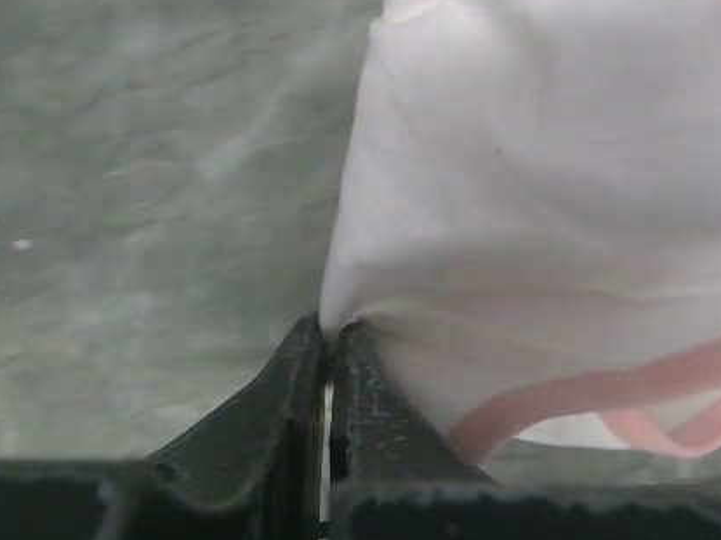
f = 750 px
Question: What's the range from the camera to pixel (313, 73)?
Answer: The camera is 5.0 inches from pixel (313, 73).

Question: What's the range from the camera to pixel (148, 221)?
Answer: The camera is 5.5 inches from pixel (148, 221).

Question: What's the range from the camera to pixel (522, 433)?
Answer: The camera is 6.4 inches from pixel (522, 433).

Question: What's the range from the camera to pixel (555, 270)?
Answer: The camera is 5.7 inches from pixel (555, 270).

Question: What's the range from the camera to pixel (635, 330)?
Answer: The camera is 6.0 inches from pixel (635, 330).

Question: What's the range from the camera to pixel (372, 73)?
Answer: The camera is 5.0 inches from pixel (372, 73).

